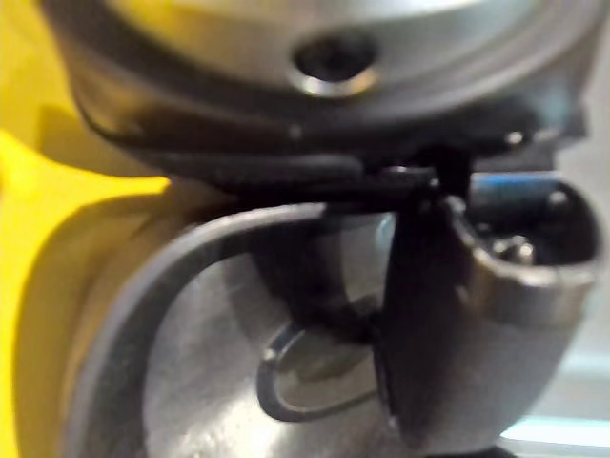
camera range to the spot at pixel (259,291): 8.3 cm
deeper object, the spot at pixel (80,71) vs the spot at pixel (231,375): the spot at pixel (231,375)
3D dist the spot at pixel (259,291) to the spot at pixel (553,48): 8.0 cm
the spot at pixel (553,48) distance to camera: 4.5 cm
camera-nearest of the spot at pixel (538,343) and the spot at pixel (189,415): the spot at pixel (538,343)
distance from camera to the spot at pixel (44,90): 6.4 cm
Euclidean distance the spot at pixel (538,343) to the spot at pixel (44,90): 11.0 cm
